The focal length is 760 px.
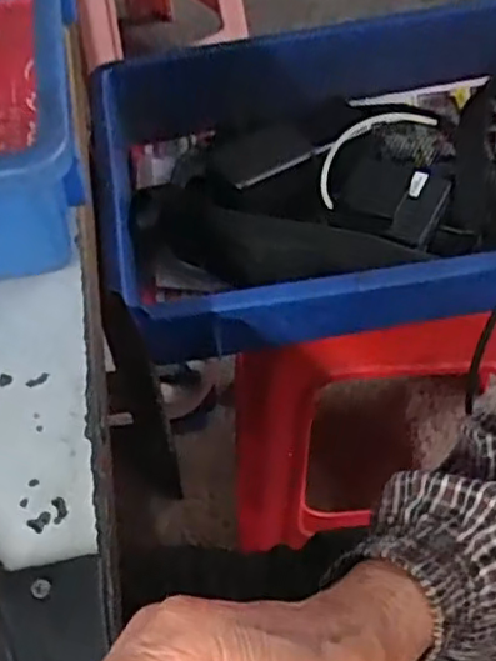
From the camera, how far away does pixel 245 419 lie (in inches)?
33.63

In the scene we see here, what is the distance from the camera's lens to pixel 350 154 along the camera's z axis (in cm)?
73.1

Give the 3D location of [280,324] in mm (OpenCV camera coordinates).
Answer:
(24, -1, 566)

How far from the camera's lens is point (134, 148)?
748 millimetres

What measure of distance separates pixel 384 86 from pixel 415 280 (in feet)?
0.939

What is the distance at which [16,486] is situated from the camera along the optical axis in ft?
1.100

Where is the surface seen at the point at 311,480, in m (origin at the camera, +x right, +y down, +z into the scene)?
(0.092, 0.219, 1.082)

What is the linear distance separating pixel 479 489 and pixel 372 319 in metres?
0.305

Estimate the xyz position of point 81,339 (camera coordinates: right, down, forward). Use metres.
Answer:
(-0.083, 0.007, 0.389)

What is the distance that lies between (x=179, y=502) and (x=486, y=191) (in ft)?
1.936

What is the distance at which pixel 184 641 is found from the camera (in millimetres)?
191

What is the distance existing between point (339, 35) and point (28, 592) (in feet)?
1.870

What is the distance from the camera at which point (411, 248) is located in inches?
23.63

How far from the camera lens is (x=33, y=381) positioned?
1.231 ft

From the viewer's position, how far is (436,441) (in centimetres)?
110.0

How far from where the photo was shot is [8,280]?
417 mm
